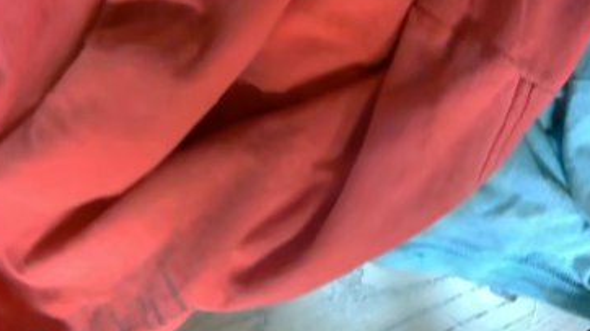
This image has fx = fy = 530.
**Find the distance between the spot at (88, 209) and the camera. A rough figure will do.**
Approximately 27 centimetres.

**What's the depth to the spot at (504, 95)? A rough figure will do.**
The camera is 20 centimetres from the spot at (504, 95).

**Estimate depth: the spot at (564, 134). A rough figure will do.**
About 24 centimetres.

